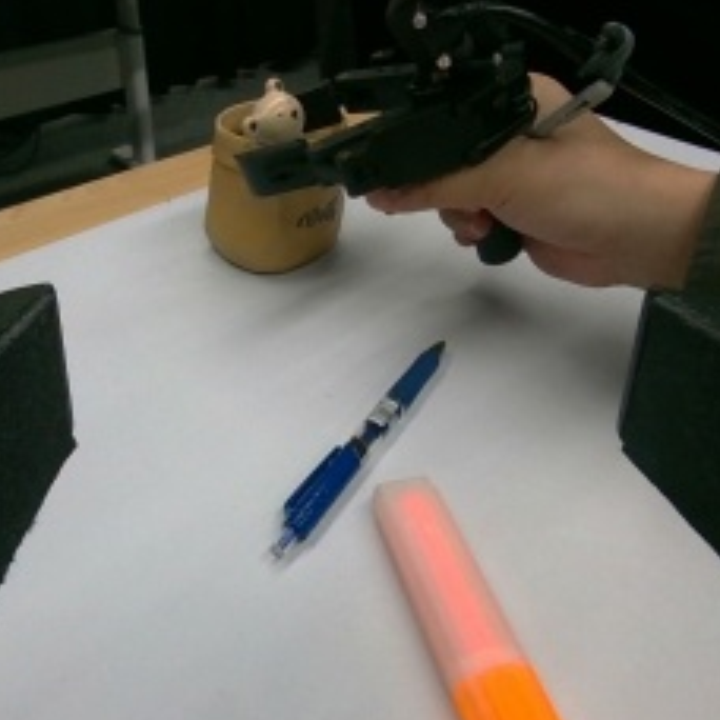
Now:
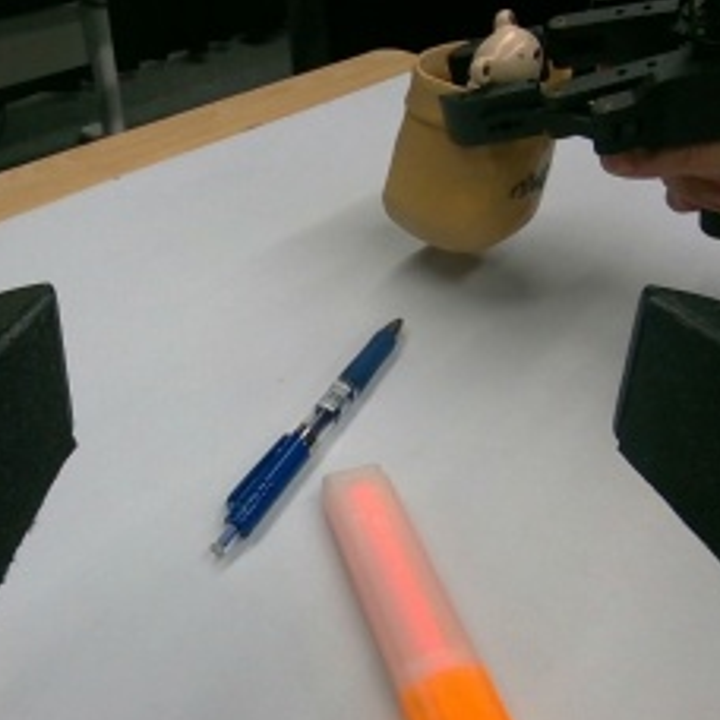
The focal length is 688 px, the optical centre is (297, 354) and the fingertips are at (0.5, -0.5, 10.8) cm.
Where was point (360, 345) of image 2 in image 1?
[405, 365]
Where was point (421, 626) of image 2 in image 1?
[471, 626]
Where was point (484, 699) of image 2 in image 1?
[534, 694]
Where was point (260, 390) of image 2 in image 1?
[309, 404]
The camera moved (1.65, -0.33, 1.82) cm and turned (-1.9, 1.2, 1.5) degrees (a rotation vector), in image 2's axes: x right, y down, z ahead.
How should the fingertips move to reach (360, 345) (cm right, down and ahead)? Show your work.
Same point in image 1: (405, 365)
Lens distortion: small
Without the rotation = (405, 365) rotated by (1.9, -1.2, -1.5) degrees = (390, 340)
Disparity in x = 390 - 360 = 30 px
Pixels from centre = 390 - 297 = 93 px
Depth = (focal length * move right - pixels from centre * move ahead) / disparity = (688 * 1.65 - 93 * 1.82) / 30 = (1135.2 - 169.26) / 30 = 965.94 / 30 = 32.2 cm
Right of the camera = (x - centre x) * depth / focal length = (360 - 297) * 32.2 / 688 = 2.9 cm
Down from the camera = (y - centre y) * depth / focal length = (345 - 354) * 32.2 / 688 = -0.4 cm
Offset = (right, down, depth) - fingertips = (2.9, -0.4, 32.2) - (0.5, -0.5, 10.8) = (2.4, 0.1, 21.4) cm
Between the fingers? no
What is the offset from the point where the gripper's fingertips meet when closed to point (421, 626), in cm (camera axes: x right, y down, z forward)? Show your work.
Same point in image 1: (471, 626)
Lens distortion: small
Without the rotation = (471, 626) rotated by (1.9, -1.2, -1.5) degrees = (460, 594)
Disparity in x = 460 - 421 = 39 px
Pixels from centre = 460 - 297 = 163 px
Depth = (focal length * move right - pixels from centre * move ahead) / disparity = (688 * 1.65 - 163 * 1.82) / 39 = (1135.2 - 296.66) / 39 = 838.54 / 39 = 21.5 cm
Right of the camera = (x - centre x) * depth / focal length = (421 - 297) * 21.5 / 688 = 3.9 cm
Down from the camera = (y - centre y) * depth / focal length = (626 - 354) * 21.5 / 688 = 8.5 cm
Offset = (right, down, depth) - fingertips = (3.9, 8.5, 21.5) - (0.5, -0.5, 10.8) = (3.4, 9.0, 10.7) cm
Between the fingers? no
